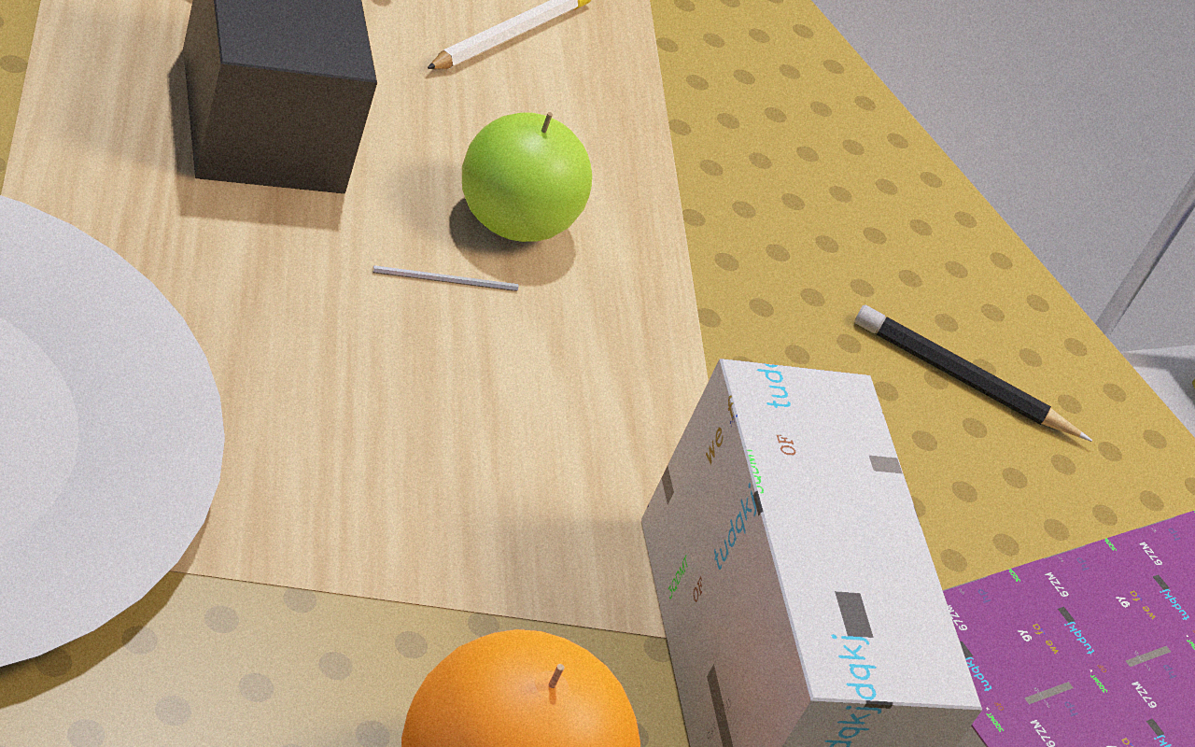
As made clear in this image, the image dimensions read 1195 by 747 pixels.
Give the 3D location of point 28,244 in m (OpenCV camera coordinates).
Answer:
(-0.232, -0.053, 0.833)

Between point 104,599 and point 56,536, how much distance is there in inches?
1.45

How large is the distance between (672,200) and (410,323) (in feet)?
0.588

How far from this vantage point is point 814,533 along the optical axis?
73.0 cm

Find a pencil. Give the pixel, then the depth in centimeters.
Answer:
(963,371), 97.0 centimeters

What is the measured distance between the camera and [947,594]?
0.832 meters

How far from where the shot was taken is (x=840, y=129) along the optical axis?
1096 mm

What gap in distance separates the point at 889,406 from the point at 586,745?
32.8 cm

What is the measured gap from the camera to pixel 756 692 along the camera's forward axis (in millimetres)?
718

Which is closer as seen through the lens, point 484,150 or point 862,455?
point 862,455

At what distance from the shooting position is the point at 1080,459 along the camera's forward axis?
962mm

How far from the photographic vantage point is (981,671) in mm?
807

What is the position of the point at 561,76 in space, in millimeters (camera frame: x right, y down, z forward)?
(-18, -153, 1051)

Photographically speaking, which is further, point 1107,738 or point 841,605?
point 1107,738

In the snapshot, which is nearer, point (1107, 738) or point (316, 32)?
point (1107, 738)

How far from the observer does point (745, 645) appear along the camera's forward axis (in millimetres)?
731

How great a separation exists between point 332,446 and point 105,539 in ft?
0.370

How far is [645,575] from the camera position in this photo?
2.710 feet
